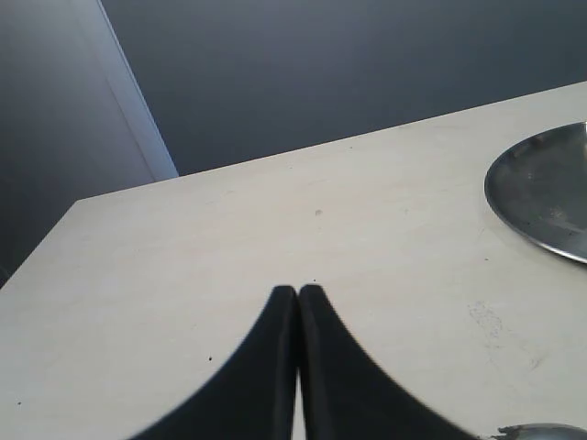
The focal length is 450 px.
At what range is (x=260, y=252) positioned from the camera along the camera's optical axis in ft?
1.61

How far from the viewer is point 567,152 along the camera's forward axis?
49.0cm

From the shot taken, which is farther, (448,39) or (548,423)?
(448,39)

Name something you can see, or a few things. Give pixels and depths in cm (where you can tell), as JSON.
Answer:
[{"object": "plate", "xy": [541, 196], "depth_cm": 44.7}, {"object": "spoon", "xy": [541, 431]}]

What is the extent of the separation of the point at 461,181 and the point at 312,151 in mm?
247

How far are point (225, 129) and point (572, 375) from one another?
0.87 meters

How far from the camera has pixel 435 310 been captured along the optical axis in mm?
361

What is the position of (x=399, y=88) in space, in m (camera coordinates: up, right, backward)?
(0.248, 0.240, -1.009)

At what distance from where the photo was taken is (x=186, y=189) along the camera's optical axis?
68.4 cm

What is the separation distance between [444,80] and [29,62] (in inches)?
35.01

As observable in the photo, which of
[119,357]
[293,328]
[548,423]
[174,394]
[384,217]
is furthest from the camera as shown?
[384,217]

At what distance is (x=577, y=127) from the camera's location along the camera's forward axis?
50.2 cm

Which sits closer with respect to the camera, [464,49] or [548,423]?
[548,423]

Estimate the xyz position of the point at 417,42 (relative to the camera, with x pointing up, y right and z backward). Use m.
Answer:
(0.329, 0.264, -0.951)

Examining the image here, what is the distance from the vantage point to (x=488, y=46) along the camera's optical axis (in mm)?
960

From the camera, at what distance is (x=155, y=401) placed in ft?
1.16

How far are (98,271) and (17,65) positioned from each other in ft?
2.18

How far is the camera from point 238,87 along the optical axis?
3.256 ft
